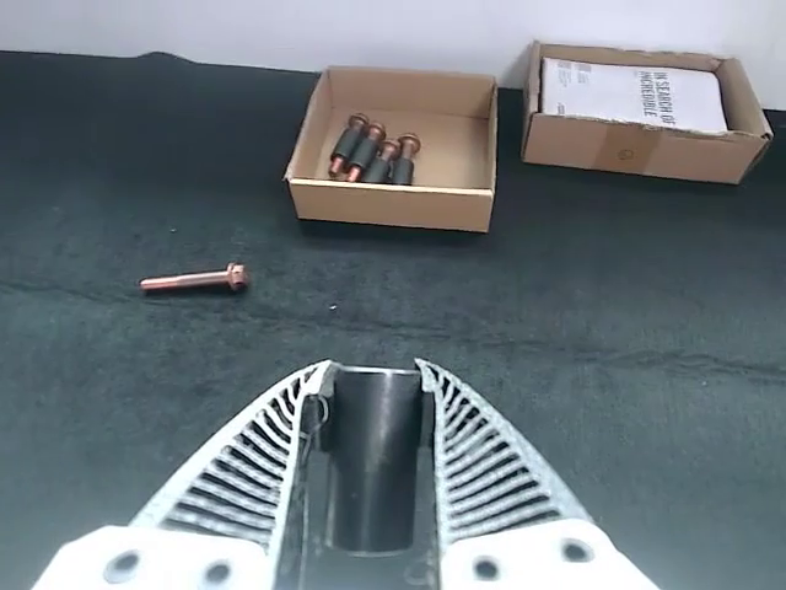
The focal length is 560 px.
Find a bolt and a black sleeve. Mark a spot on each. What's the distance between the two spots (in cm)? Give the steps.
Bolt: pixel (194, 280), depth ≈ 40.8 cm
Black sleeve: pixel (371, 461), depth ≈ 12.2 cm
Gap in the image plane ≈ 14.4 cm
Depth gap = 40.8 − 12.2 = 28.6 cm
Straight-line distance = √(gap in the image plane² + depth gap²) = √(14.4² + 28.6²) = 32.0 cm
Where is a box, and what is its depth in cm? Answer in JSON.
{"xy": [391, 203], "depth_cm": 42.5}
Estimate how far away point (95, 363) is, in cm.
38.1
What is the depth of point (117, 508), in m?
0.33
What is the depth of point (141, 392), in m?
0.37
